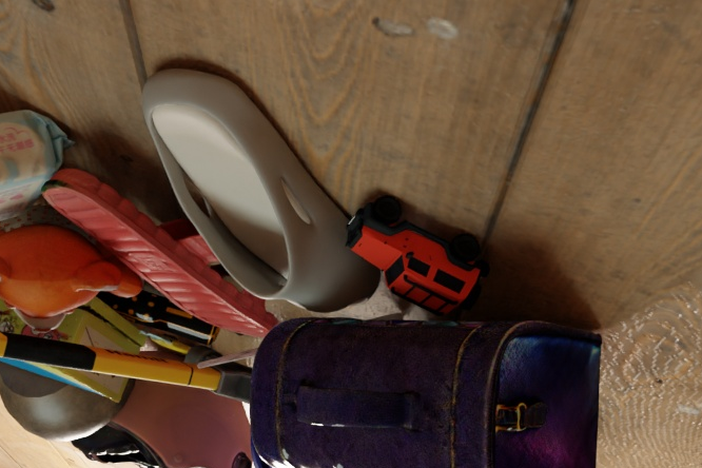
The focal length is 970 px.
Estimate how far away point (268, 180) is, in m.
0.652
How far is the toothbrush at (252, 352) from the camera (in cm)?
82.9
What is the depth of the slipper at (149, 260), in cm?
79.8
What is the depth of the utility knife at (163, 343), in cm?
102.5
